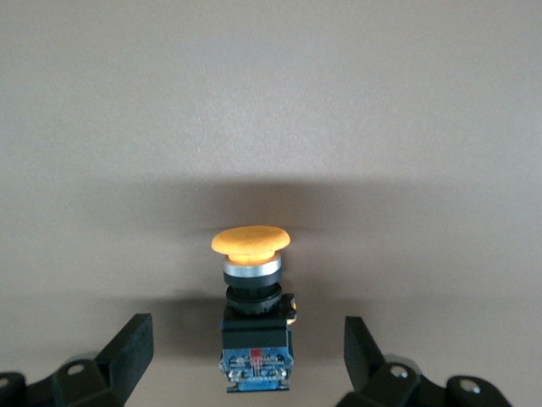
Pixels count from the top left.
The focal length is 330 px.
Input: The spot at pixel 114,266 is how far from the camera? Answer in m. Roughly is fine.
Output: around 0.18 metres
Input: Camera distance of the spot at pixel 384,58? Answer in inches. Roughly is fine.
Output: around 7 inches
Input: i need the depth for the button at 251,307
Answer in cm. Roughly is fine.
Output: around 16 centimetres
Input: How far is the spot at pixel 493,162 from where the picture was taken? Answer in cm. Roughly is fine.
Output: around 18 centimetres
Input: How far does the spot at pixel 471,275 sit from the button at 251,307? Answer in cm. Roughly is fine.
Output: around 12 centimetres
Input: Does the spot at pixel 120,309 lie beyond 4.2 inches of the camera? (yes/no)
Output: yes
